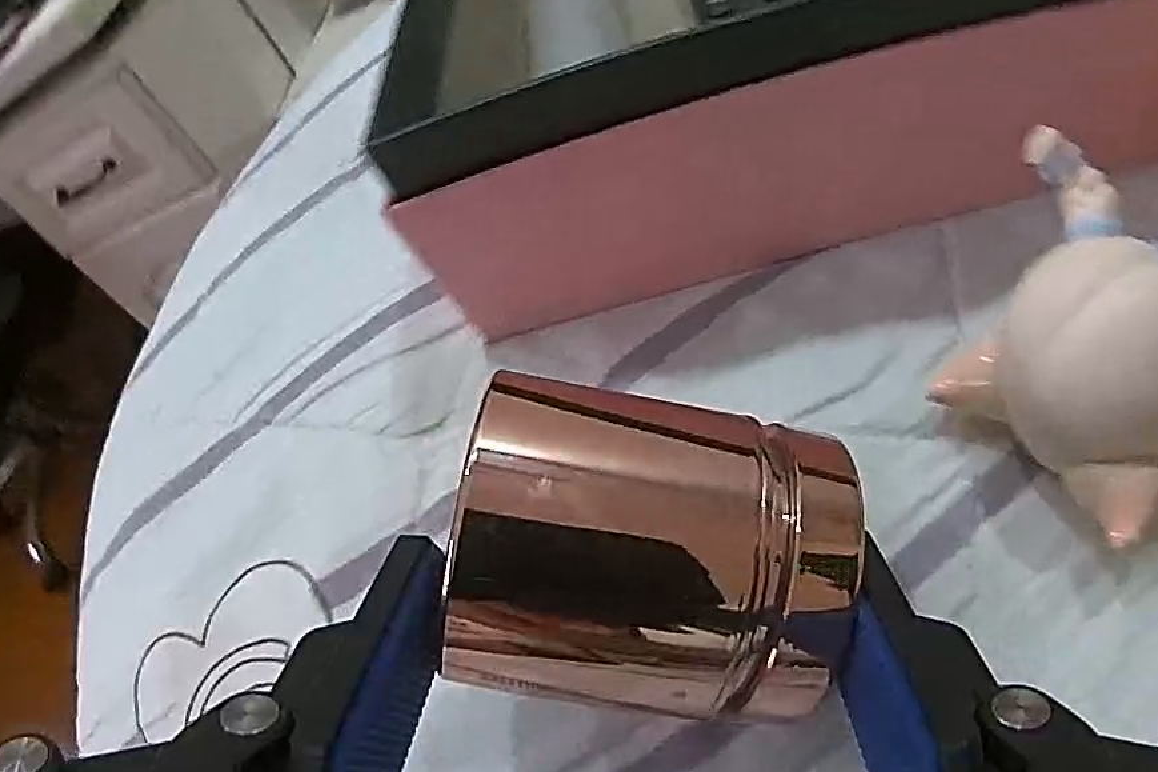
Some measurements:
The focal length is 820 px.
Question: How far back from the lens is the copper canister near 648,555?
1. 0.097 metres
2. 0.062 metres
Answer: 1.

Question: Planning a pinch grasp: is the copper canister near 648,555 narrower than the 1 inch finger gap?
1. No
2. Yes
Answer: 1.

